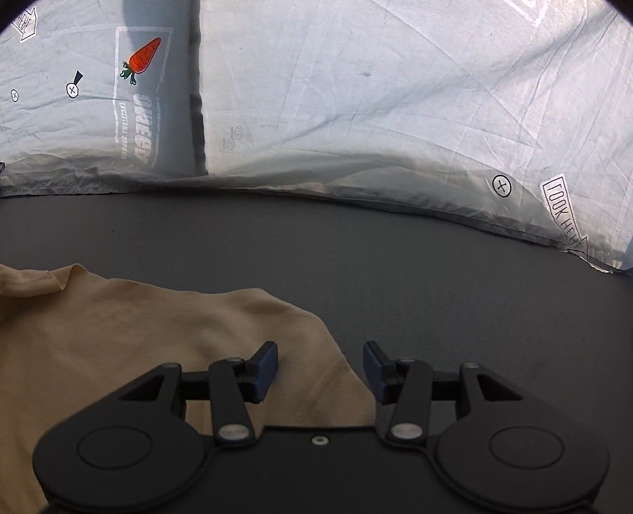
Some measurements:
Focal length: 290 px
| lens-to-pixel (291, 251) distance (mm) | 244 |
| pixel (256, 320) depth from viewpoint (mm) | 182 |
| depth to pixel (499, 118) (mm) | 244 |
